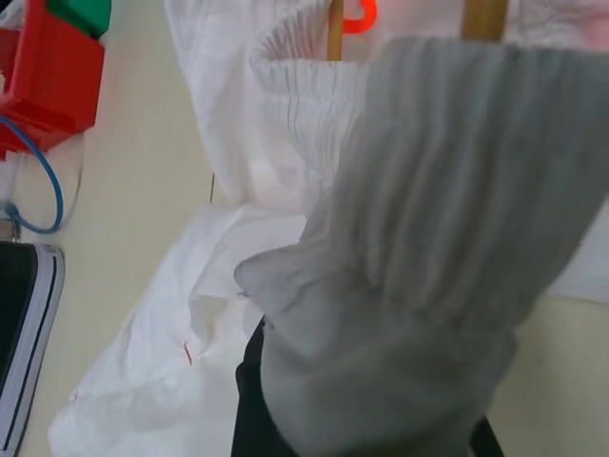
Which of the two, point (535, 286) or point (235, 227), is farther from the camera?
point (235, 227)

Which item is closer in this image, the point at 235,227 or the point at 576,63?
the point at 576,63

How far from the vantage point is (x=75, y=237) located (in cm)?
38.0

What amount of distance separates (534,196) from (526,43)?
0.260 ft

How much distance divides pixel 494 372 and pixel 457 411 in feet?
0.039

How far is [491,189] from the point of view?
0.078 meters

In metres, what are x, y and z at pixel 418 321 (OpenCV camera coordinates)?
(0.023, 0.018, 0.074)

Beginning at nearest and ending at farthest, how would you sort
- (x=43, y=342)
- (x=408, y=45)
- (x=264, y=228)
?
(x=408, y=45) < (x=264, y=228) < (x=43, y=342)

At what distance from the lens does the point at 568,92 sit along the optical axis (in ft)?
0.256

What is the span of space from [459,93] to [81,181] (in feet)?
1.366

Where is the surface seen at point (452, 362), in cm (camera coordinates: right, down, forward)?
(2.9, 2.5, 7.2)

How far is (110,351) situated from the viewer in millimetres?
202

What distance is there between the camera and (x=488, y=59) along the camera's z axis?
8.1 centimetres

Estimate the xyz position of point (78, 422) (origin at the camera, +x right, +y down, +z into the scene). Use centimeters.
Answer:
(-14.1, 12.0, 23.1)

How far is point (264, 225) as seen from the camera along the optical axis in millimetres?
171

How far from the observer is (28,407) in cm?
35.4

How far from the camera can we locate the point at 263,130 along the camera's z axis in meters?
0.218

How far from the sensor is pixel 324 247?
8.8cm

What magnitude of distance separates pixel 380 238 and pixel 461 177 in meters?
0.022

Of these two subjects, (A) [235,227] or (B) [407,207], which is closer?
(B) [407,207]

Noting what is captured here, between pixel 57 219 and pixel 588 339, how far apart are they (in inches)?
17.70

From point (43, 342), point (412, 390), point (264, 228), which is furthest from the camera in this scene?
point (43, 342)
